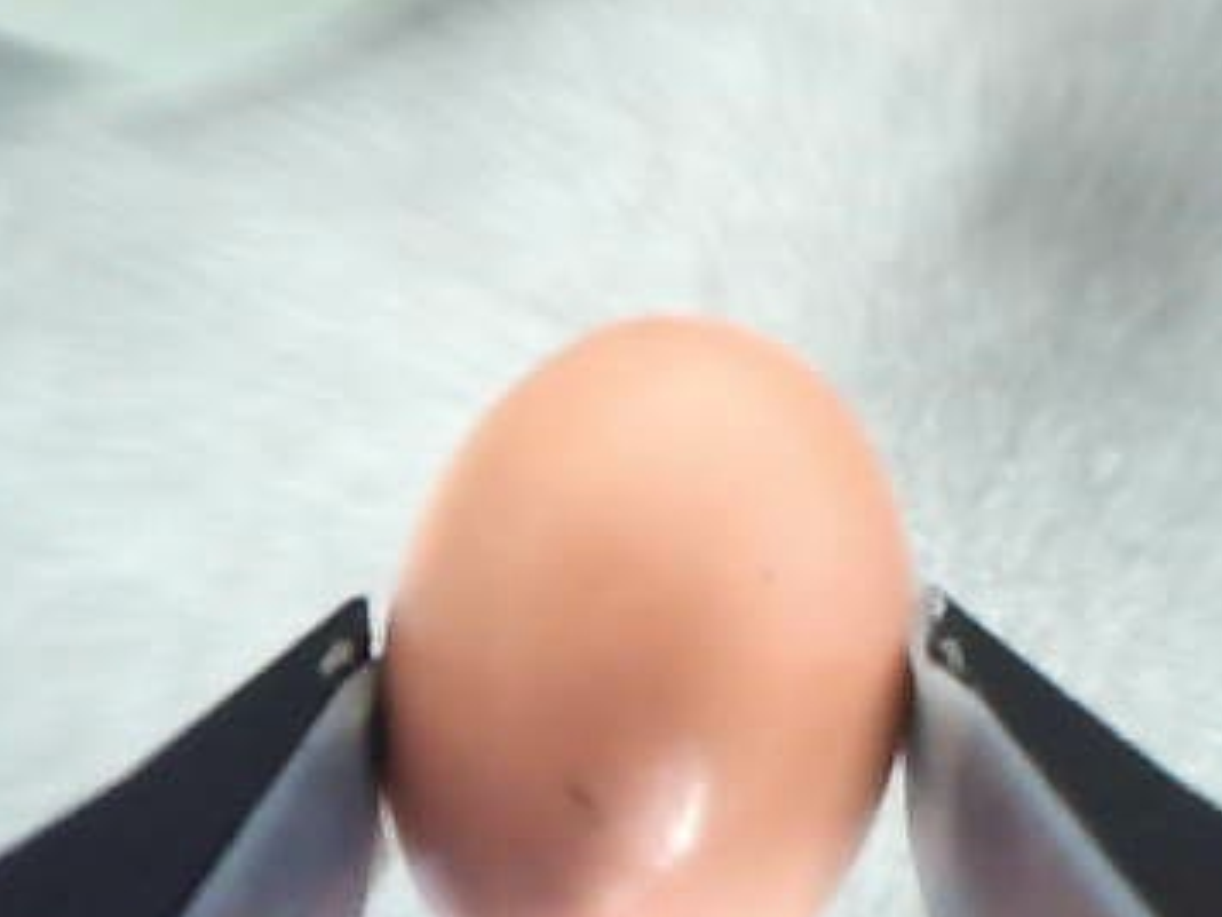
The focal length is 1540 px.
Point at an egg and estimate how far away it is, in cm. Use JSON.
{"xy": [643, 668], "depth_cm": 10.6}
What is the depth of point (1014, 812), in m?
0.101
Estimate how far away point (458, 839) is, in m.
0.110
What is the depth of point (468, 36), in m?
0.246
